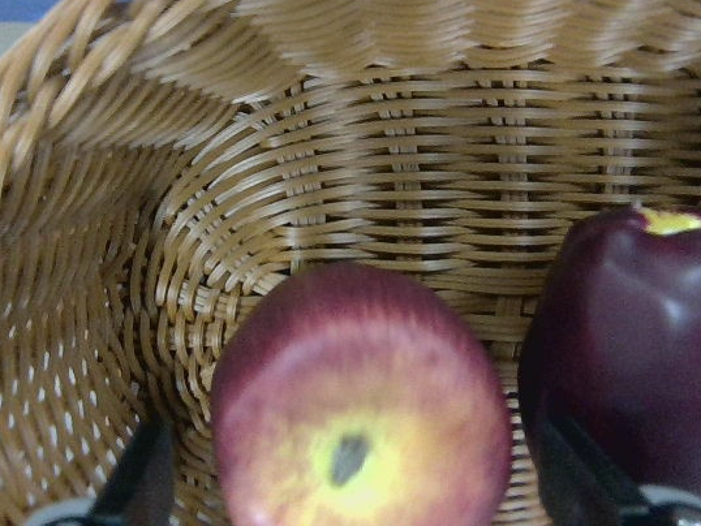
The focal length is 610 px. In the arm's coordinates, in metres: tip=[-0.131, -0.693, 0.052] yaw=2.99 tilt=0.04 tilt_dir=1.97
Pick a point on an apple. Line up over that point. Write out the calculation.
Apple: at (360, 412)
Going straight down, the gripper lands at: (350, 431)
Offset right in the picture: about 0.000 m
Offset up in the picture: about 0.020 m
Picture right, in the arm's axes = (cos(yaw), sin(yaw)) = (cos(2.99), sin(2.99)) = (-0.989, 0.151)
Picture up, in the arm's axes = (-sin(yaw), cos(yaw)) = (-0.151, -0.989)
Move = offset right * picture right + offset up * picture up = 0.000 * (-0.989, 0.151) + 0.020 * (-0.151, -0.989) = (-0.003, -0.020) m
Goal = tip + move = (-0.131, -0.693) + (-0.003, -0.020) = (-0.134, -0.713) m
Distance to move = sqrt((-0.003)^2 + (-0.020)^2) = 0.02022 m
Already lined up (within 0.02 m)? 0.02022 >= 0.02, so no
